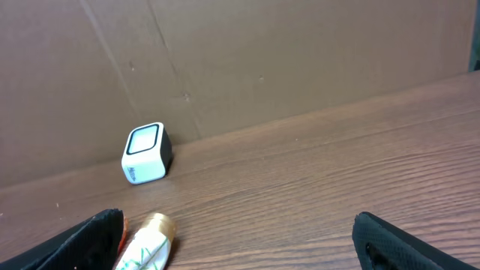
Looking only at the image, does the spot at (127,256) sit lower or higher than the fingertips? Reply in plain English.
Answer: In the image, the spot at (127,256) appears lower than the fingertips.
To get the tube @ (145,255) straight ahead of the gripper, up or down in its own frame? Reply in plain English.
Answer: In gripper coordinates, pointing straight at the tube @ (145,255) requires the gripper to move down.
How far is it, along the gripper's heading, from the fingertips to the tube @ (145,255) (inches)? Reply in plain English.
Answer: The fingertips would draw level with the tube @ (145,255) after a forward move of 5.0 inches.
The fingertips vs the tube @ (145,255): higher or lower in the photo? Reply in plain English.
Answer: The fingertips are higher in the photo.
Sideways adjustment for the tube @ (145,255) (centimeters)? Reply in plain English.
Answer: The off-center distance of the tube @ (145,255) from the gripper centerline is 10.9 centimeters left.
